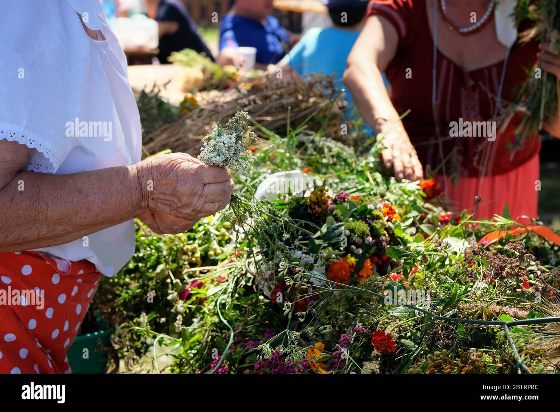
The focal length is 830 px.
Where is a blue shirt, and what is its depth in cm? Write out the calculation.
Location: (325, 55)
Edge pixels: (301, 39), (387, 85)
Span in the image = sqrt((387 - 301)**2 + (85 - 39)**2) = 98 px
Actual span ~ 35.6 cm
Depth = focal length * actual span / span in the image = 830 * 35.6 / 98 = 301.5 cm
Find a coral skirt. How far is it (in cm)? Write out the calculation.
Location: (499, 193)
Edge pixels: (449, 197), (539, 188)
Span in the image = sqrt((539 - 449)**2 + (197 - 188)**2) = 90 px
Actual span ~ 25.7 cm
Depth = focal length * actual span / span in the image = 830 * 25.7 / 90 = 237.0 cm
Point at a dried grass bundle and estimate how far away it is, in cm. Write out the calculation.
Location: (258, 107)
Edge pixels: (144, 137), (339, 92)
Span in the image = sqrt((339 - 144)**2 + (137 - 92)**2) = 200 px
Actual span ~ 57.8 cm
Depth = focal length * actual span / span in the image = 830 * 57.8 / 200 = 239.9 cm
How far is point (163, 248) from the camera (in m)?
2.027
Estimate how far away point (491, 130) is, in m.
2.293
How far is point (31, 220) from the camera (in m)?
1.500
